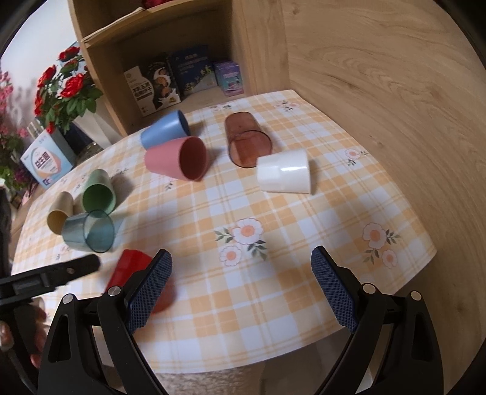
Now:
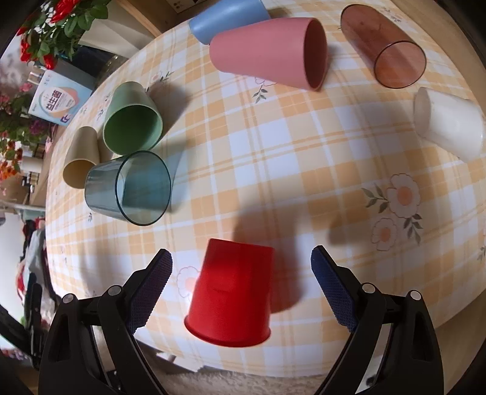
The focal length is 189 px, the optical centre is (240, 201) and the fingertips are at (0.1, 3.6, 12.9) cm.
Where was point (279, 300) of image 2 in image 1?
[162, 302]
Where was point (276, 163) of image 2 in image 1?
[167, 223]
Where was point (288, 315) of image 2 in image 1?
[169, 313]
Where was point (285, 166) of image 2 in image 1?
[172, 224]
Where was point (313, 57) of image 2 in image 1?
[190, 161]
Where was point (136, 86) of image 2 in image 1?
[104, 173]
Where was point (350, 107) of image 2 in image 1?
[215, 187]
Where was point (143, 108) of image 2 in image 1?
[105, 189]
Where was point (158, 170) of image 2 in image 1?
[107, 224]
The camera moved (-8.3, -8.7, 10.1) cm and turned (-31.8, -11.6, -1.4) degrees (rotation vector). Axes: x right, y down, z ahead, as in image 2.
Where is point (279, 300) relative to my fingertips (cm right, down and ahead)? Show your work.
Match in image 1: (162, 302)
Lens distortion: too large to triangulate
Depth ≈ 14.0 cm
Right of the camera ≈ 3.3 cm
Down from the camera ≈ 8.3 cm
Offset = (right, down, depth) - fingertips = (3.3, 8.3, 14.0) - (0.1, 3.6, 12.9) = (3.2, 4.7, 1.1) cm
Between the fingers? no
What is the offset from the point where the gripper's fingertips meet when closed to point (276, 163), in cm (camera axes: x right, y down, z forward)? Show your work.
Match in image 1: (167, 223)
Lens distortion: too large to triangulate
Depth ≈ 15.6 cm
Right of the camera ≈ 3.1 cm
Down from the camera ≈ -3.3 cm
Offset = (right, down, depth) - fingertips = (3.1, -3.3, 15.6) - (0.1, 3.6, 12.9) = (3.0, -6.9, 2.7) cm
Between the fingers? no
